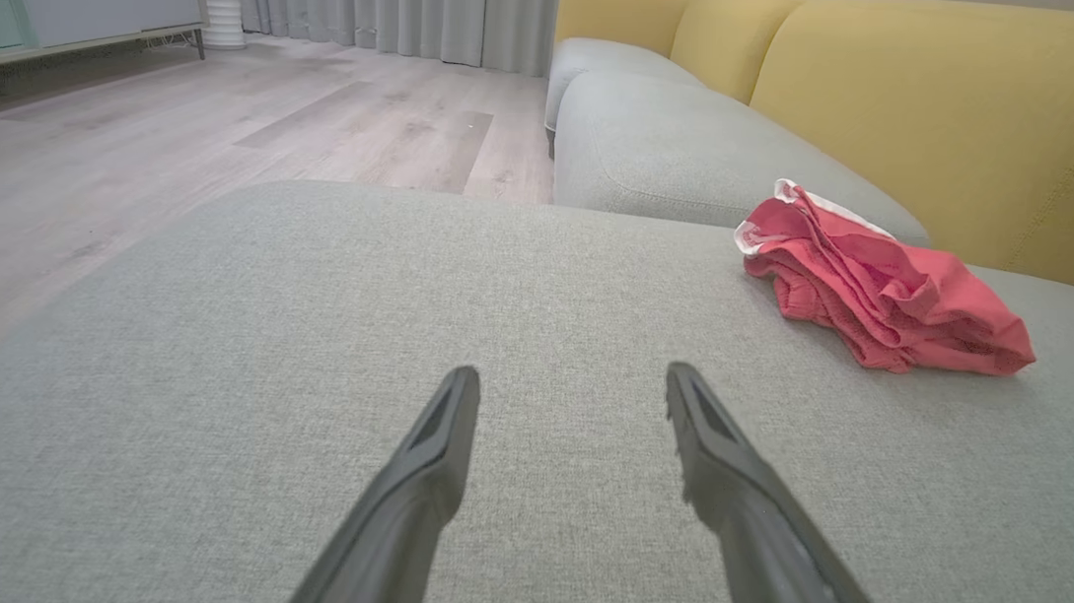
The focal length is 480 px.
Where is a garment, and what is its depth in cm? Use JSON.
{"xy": [892, 293], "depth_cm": 28.3}
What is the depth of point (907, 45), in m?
0.921
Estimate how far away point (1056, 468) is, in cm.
25.6
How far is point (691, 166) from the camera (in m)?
0.731
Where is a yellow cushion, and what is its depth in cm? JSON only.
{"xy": [730, 22], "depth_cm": 181.8}
